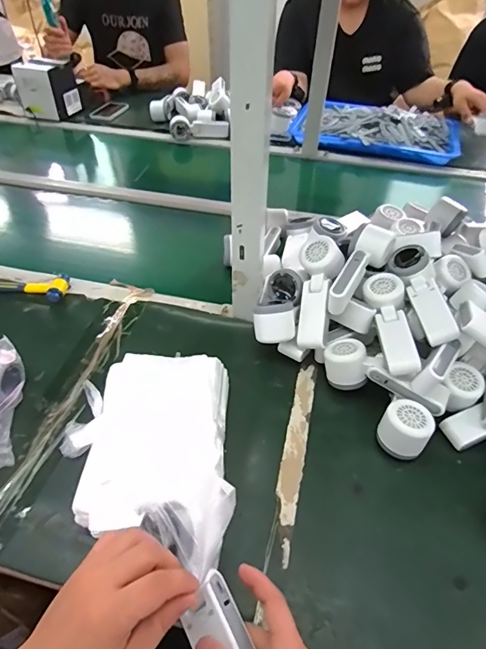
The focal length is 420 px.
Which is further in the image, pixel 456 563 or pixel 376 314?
pixel 376 314

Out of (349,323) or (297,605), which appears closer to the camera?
(297,605)

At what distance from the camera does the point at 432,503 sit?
491mm

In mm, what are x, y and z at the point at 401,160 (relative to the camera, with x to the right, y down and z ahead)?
(436, -450, 1141)

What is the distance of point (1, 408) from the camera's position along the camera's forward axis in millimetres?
549

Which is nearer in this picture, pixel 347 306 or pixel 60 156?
pixel 347 306

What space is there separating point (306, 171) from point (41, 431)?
97.0 centimetres

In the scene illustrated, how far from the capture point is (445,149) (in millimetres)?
1127

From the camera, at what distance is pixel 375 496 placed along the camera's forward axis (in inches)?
19.75

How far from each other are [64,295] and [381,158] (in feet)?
2.948

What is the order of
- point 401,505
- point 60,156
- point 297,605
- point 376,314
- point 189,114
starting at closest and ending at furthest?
1. point 297,605
2. point 401,505
3. point 376,314
4. point 189,114
5. point 60,156

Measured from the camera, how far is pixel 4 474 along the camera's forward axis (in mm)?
508

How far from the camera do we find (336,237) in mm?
713

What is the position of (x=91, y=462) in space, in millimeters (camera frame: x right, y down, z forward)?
(-169, 154, 471)

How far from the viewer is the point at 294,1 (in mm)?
1465

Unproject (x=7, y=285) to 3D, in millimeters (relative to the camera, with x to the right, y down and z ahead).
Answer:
(-415, -69, 743)

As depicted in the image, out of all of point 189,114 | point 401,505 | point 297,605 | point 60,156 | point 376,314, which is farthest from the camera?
point 60,156

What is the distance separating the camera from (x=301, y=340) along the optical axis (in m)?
0.598

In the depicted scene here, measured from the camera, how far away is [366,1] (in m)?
1.370

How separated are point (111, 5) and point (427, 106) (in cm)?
117.5

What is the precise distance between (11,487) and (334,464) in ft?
1.272

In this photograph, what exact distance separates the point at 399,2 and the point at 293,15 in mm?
358

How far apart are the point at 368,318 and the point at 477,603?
1.121 ft
